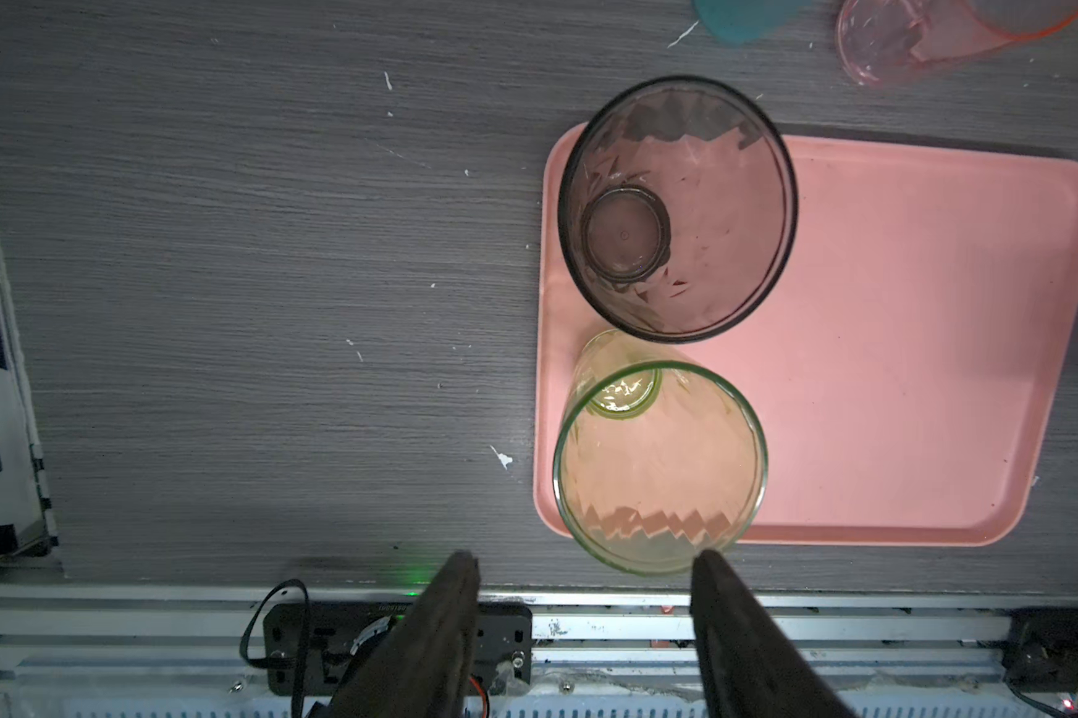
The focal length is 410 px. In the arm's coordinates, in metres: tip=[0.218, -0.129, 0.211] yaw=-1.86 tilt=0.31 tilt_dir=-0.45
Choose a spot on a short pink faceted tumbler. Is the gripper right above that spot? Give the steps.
Short pink faceted tumbler: pixel (955, 21)
Going straight down, the gripper lands at: (568, 453)
Error right in the picture ≈ 0.187 m
Error up in the picture ≈ 0.175 m
Picture right, in the arm's axes = (cos(yaw), sin(yaw)) = (cos(-1.86), sin(-1.86)) = (-0.285, -0.958)
Picture up, in the arm's axes = (-sin(yaw), cos(yaw)) = (0.958, -0.285)
Move = error right × picture right + error up × picture up = 0.187 × (-0.285, -0.958) + 0.175 × (0.958, -0.285) = (0.114, -0.229) m
New position = tip + move = (0.218, -0.129) + (0.114, -0.229) = (0.332, -0.358) m
Length of the move = √(0.114² + (-0.229)²) = 0.256 m
Lined up (within 0.02 m)? 0.256 ≥ 0.02, so no
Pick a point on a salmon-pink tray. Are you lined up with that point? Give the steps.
Salmon-pink tray: pixel (894, 360)
Going straight down, the gripper lands at: (568, 453)
Error right in the picture ≈ 0.244 m
Error up in the picture ≈ 0.003 m
Picture right, in the arm's axes = (cos(yaw), sin(yaw)) = (cos(-1.86), sin(-1.86)) = (-0.285, -0.958)
Picture up, in the arm's axes = (-sin(yaw), cos(yaw)) = (0.958, -0.285)
Move = error right × picture right + error up × picture up = 0.244 × (-0.285, -0.958) + 0.003 × (0.958, -0.285) = (-0.067, -0.235) m
New position = tip + move = (0.218, -0.129) + (-0.067, -0.235) = (0.151, -0.364) m
Length of the move = √((-0.067)² + (-0.235)²) = 0.244 m
Lined up (within 0.02 m)? 0.244 ≥ 0.02, so no
